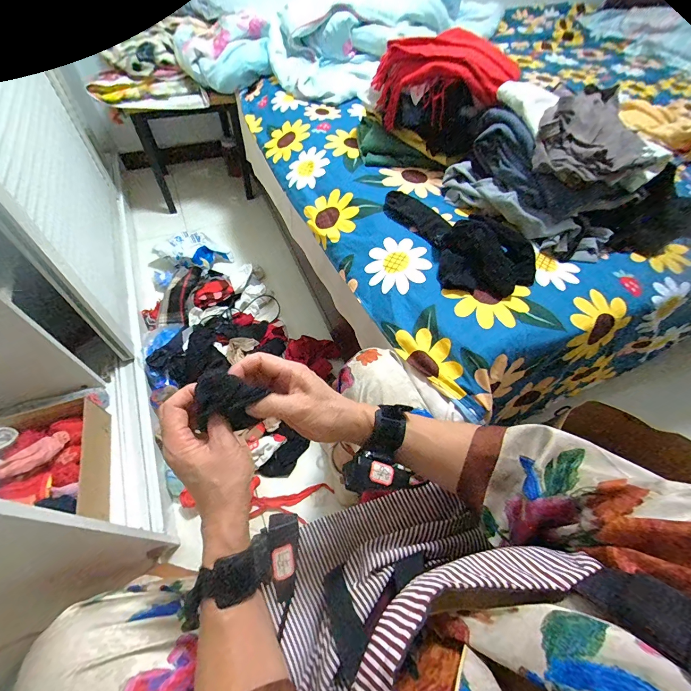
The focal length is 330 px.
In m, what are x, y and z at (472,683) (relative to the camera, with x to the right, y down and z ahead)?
(0.073, 0.195, 0.189)

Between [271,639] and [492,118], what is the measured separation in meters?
0.93

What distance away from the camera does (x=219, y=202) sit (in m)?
1.59

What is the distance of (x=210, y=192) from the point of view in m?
1.67

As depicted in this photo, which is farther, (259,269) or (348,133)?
(259,269)

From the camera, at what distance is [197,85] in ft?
4.14

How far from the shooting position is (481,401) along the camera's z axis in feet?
1.74

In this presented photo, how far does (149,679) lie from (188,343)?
2.533 feet

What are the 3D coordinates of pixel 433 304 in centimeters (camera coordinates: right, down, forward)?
(15.6, -7.3, 58.1)

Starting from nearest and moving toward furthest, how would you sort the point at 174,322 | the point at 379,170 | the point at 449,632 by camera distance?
the point at 449,632, the point at 379,170, the point at 174,322

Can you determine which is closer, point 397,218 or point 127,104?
point 397,218

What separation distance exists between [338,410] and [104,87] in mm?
1558

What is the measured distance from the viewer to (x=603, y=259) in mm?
687

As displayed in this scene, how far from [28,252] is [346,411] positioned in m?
0.71

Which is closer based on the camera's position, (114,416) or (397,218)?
(397,218)

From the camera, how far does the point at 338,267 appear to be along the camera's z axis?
2.393 feet

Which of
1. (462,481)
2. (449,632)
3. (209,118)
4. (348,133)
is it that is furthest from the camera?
(209,118)

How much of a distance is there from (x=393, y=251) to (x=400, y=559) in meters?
0.53

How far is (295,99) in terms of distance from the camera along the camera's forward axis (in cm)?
103.1

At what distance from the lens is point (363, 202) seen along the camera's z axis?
74.9 cm

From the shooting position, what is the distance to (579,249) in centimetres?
67.3

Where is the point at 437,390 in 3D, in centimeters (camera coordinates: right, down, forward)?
(15.0, 7.3, 53.3)

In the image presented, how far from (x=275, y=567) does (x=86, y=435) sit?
0.69m
